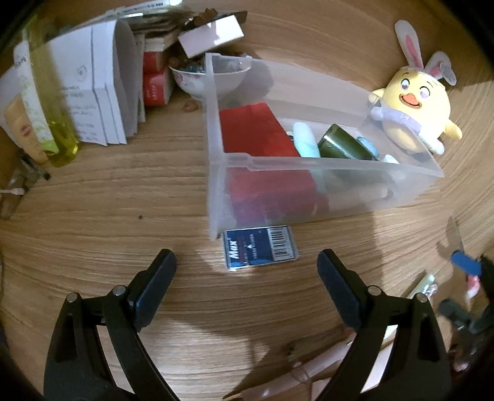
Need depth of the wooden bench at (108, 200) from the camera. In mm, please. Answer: 130 millimetres
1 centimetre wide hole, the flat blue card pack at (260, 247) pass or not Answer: no
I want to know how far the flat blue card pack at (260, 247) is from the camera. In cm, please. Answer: 12.5 centimetres
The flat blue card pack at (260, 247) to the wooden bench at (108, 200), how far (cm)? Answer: 13.0 centimetres
